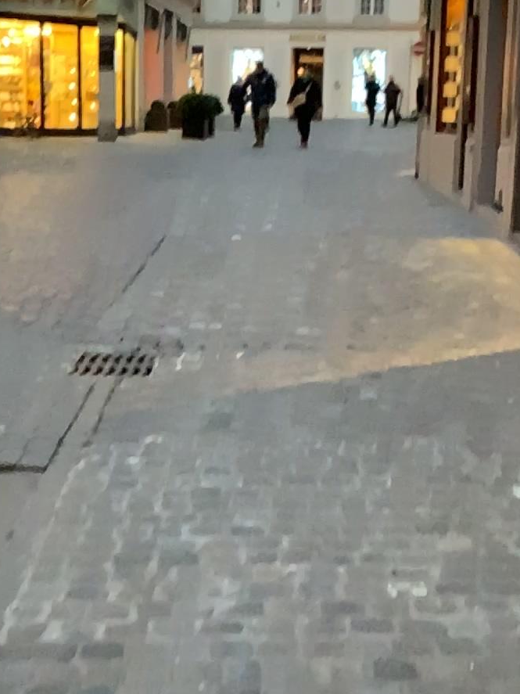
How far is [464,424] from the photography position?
14.4 ft

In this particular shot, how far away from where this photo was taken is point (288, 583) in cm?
311

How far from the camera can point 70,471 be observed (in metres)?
3.87

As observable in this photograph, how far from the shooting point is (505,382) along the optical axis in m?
4.79

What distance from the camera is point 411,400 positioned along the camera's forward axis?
460cm

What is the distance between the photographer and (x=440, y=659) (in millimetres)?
2718

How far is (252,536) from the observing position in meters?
3.42

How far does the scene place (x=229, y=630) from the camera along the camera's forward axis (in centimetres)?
284

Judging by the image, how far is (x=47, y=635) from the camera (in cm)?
280
